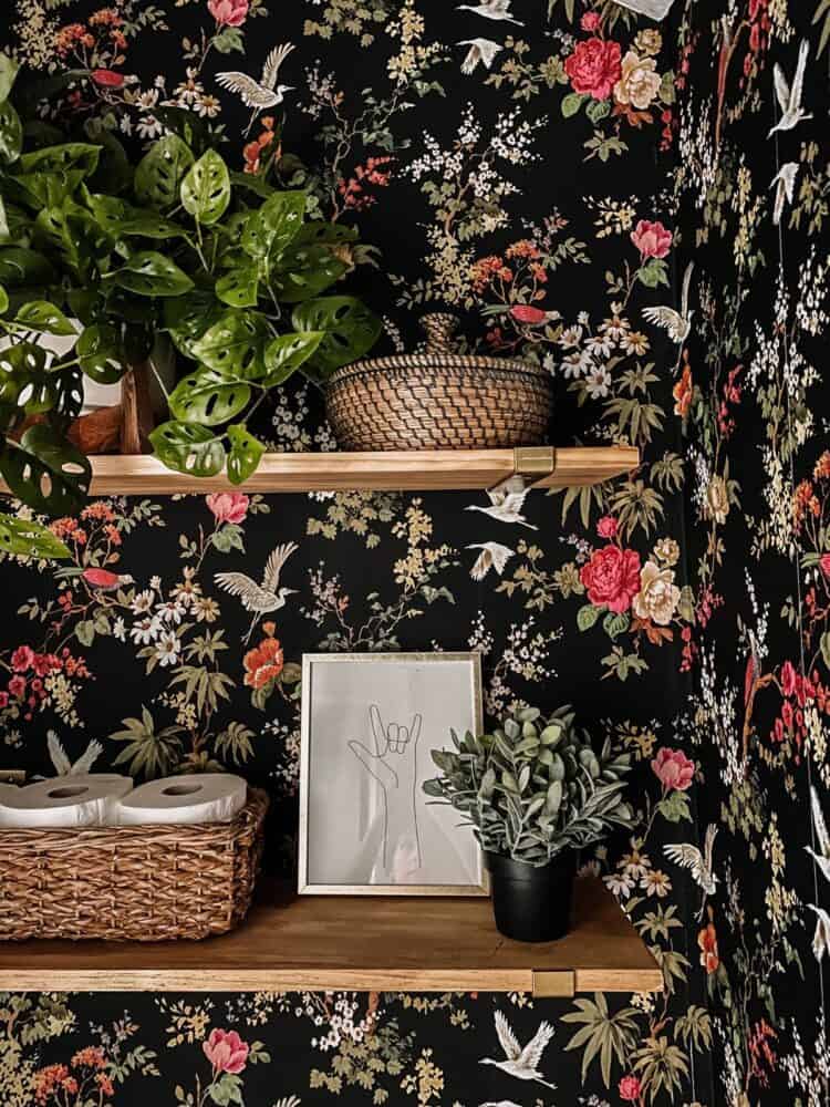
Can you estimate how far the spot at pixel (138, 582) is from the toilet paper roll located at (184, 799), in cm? ~25 cm
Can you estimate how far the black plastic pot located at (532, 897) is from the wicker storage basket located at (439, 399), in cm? ~43 cm
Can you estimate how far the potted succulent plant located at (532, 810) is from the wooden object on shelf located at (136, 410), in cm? ~48 cm
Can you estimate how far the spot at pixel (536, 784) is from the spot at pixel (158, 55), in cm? ~80 cm
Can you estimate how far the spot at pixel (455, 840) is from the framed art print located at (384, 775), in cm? ~9 cm
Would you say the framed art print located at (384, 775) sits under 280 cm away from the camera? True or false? true
